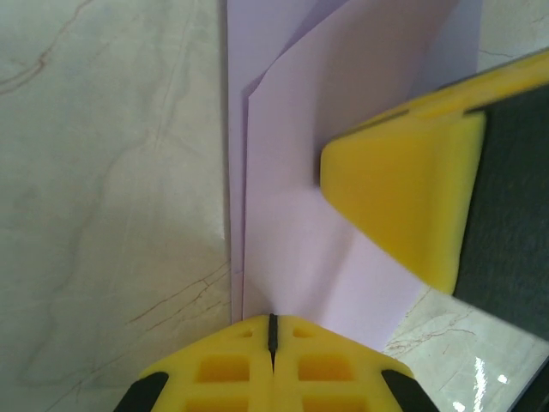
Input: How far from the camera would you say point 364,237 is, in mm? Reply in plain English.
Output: The distance between the lens and point 364,237 is 106 millimeters.
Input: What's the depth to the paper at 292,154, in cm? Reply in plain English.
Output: The paper at 292,154 is at a depth of 8.4 centimeters.
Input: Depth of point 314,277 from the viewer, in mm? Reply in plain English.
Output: The distance from the camera to point 314,277 is 99 millimeters.
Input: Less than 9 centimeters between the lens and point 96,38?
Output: Yes
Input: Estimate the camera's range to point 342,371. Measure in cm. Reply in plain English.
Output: From where the picture was taken, point 342,371 is about 7.0 centimeters away.
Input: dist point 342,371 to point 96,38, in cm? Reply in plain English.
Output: Straight-line distance, point 342,371 to point 96,38: 7.8 centimeters.
